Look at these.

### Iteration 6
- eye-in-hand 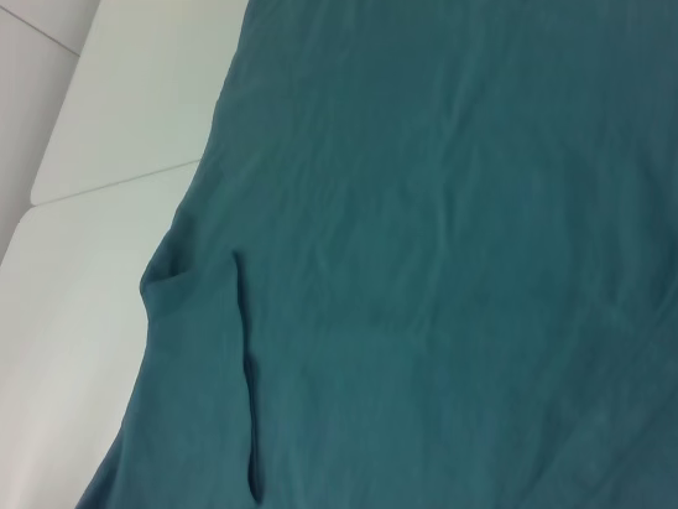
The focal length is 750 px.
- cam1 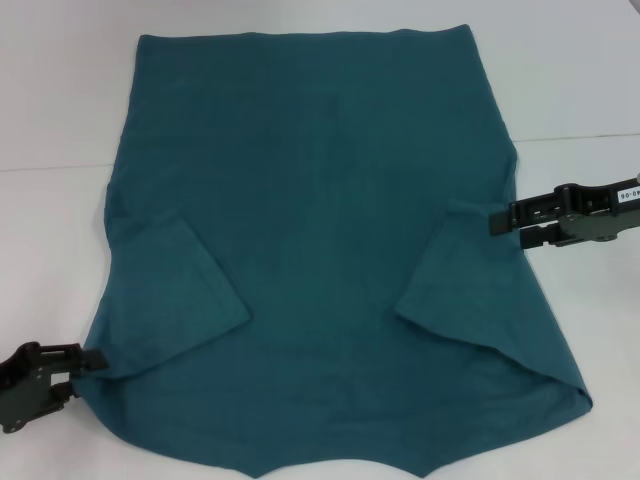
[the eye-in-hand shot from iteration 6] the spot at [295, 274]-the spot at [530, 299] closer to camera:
The spot at [530, 299]
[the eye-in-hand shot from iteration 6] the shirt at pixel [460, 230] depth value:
40.4 cm

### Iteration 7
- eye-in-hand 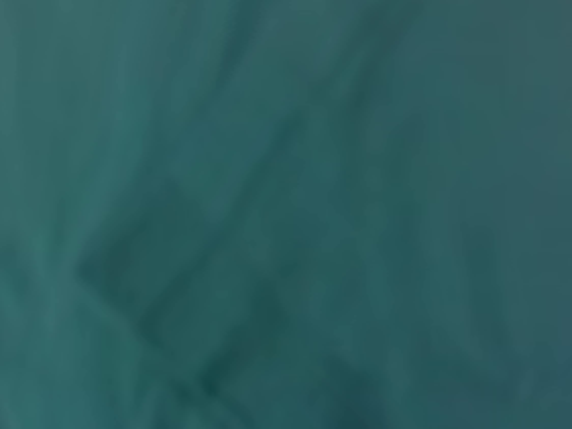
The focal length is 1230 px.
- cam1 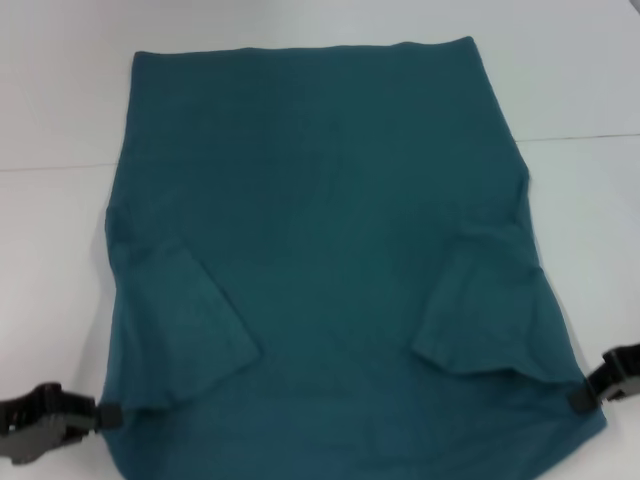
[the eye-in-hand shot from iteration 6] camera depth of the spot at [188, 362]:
51.8 cm

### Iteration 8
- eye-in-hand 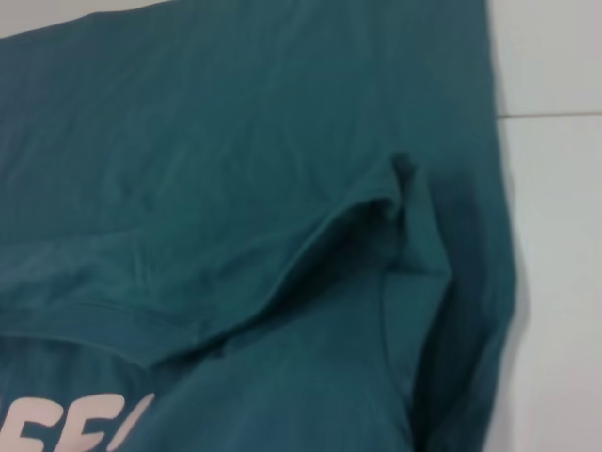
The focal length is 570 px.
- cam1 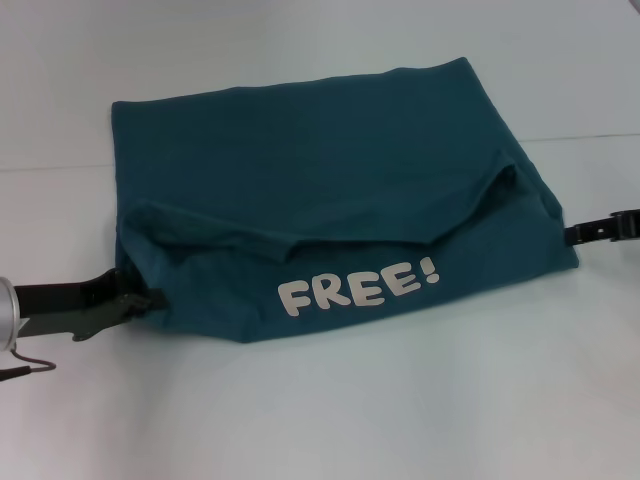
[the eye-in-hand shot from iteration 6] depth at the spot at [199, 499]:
45.7 cm
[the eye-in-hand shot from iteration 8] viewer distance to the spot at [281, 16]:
47.1 cm
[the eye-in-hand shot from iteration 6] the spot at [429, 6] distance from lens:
50.1 cm
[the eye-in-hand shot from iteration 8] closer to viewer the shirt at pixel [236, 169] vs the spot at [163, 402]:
The spot at [163, 402]
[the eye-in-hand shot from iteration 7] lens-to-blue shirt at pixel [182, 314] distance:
27.0 cm
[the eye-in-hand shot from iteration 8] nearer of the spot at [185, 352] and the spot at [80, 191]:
The spot at [185, 352]
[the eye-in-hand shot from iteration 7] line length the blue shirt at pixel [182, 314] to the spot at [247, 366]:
2.0 cm
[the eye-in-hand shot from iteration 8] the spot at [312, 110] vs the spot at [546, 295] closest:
The spot at [546, 295]
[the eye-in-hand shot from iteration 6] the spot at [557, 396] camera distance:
32.9 cm
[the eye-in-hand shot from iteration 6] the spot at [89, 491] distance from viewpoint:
51.9 cm
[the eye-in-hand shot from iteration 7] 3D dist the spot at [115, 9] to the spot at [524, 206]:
11.3 cm
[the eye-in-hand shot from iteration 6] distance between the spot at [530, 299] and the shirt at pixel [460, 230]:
6.3 cm
